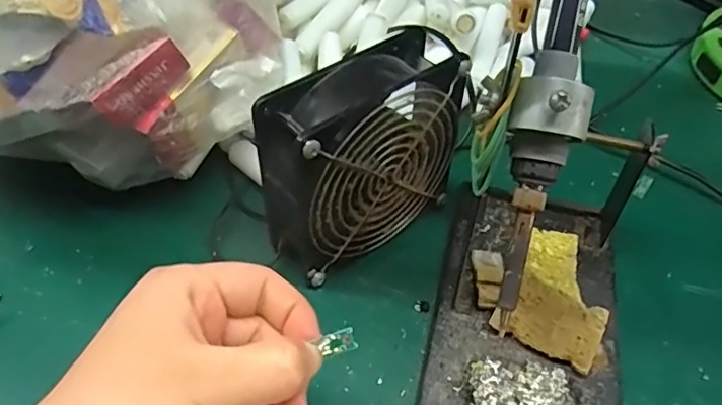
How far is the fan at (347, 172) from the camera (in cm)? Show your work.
Endpoints: (260, 171), (469, 66)
Real span ≈ 13.7 cm
Apparent span = √((469 − 260)² + (171 − 66)²) = 234 px
Focal length ≈ 570 px
Distance = focal length × real span / apparent span = 570 × 13.7 / 234 = 33.4 cm
